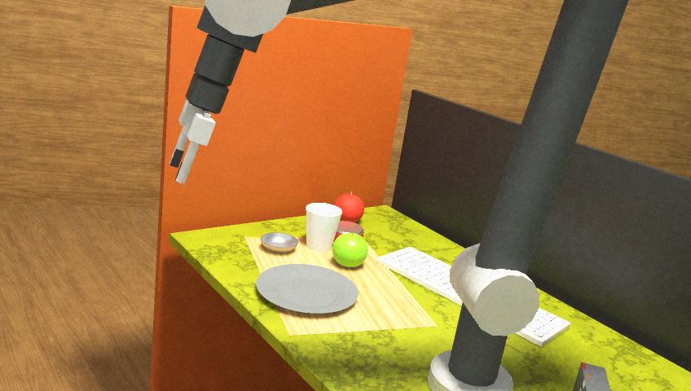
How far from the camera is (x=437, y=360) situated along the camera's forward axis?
109.7 cm

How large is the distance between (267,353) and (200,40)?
939 millimetres

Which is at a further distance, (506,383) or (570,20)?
(506,383)

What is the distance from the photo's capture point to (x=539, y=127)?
91.6cm

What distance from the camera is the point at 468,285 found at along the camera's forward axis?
1.00m

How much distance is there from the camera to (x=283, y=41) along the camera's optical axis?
1.55 meters

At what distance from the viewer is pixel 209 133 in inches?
32.03

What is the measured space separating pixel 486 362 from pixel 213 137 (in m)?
0.85

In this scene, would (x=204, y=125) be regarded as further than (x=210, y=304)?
No

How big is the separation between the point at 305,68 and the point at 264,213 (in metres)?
0.40

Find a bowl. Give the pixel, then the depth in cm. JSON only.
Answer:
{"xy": [279, 242], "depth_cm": 154.0}

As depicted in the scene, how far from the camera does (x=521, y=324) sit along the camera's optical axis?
0.99 metres

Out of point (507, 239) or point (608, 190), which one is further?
point (608, 190)

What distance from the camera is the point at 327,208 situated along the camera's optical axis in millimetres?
1572

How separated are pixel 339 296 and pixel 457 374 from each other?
34.8cm

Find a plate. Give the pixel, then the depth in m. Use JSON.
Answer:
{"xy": [307, 288], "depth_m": 1.341}

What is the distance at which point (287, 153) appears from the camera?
1677 mm

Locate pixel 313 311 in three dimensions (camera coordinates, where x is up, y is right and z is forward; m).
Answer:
(-0.225, -0.062, 1.234)

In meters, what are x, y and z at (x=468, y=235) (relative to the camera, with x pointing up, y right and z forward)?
(-0.109, 0.331, 1.723)

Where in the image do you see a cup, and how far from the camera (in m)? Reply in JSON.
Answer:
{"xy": [322, 226], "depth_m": 1.503}
